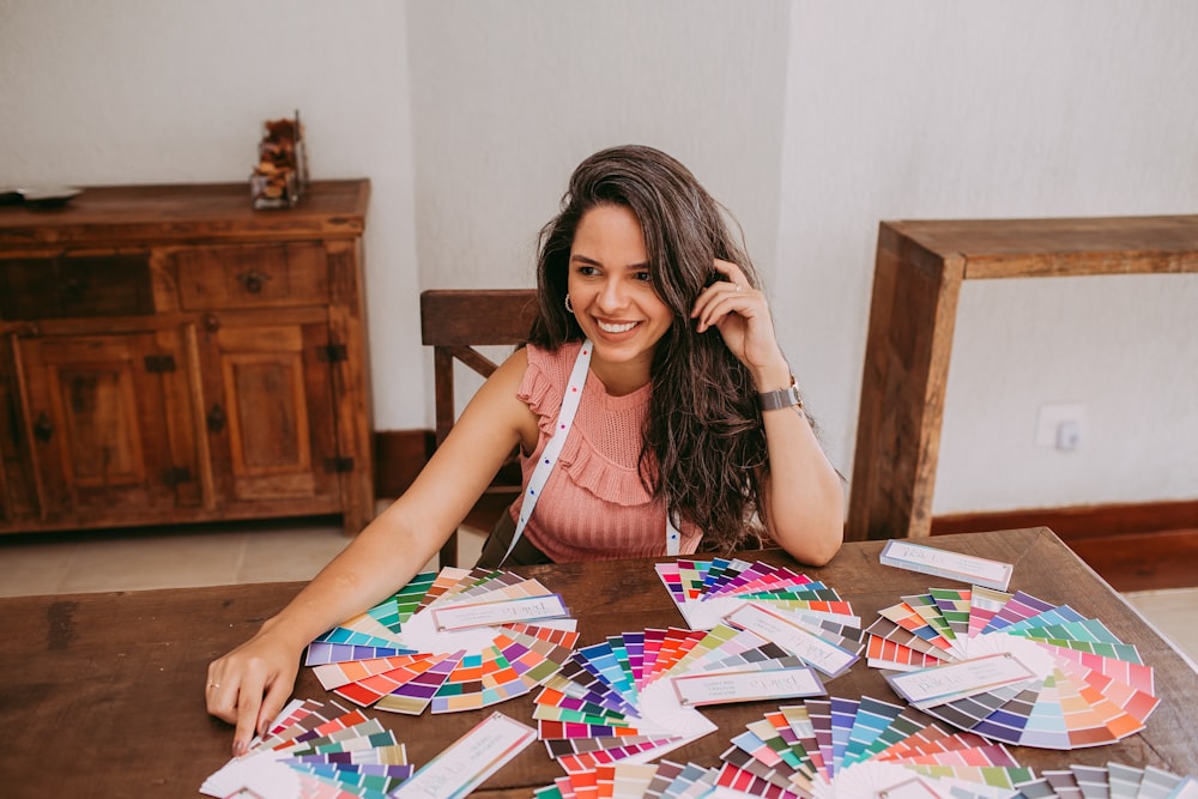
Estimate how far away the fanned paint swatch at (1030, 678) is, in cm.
125.0
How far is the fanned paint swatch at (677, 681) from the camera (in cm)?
120.1
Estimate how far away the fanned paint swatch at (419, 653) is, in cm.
127.1
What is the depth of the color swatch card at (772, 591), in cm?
139.7
